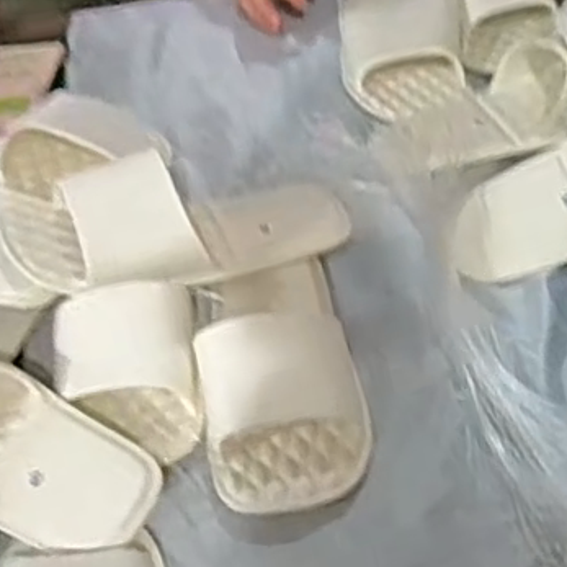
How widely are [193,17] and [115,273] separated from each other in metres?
0.475

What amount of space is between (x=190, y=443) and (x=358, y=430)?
0.109 metres

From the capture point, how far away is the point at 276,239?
69.8 centimetres

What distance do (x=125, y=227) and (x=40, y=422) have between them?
14.6 centimetres

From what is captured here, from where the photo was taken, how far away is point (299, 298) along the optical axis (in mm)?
683

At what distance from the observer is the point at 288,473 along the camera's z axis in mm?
554

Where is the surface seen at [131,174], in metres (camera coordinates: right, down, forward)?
(-0.104, -0.073, 0.668)

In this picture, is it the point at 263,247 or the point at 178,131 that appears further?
the point at 178,131

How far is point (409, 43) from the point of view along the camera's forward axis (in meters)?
0.884

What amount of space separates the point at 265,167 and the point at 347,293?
0.586 ft

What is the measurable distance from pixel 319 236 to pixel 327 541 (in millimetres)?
253

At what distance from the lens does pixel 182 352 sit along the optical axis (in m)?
0.618

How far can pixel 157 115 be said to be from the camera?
89.0cm

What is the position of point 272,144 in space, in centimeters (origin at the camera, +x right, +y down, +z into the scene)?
(-0.8, -11.8, 84.0)

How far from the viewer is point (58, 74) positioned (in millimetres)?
952

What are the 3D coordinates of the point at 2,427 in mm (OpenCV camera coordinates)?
(-180, 93, 595)

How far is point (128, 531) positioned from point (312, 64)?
56.2 cm

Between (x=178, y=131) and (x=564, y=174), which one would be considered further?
(x=178, y=131)

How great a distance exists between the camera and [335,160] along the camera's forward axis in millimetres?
808

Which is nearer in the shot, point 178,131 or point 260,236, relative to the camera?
point 260,236

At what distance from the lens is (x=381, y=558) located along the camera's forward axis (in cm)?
51.7
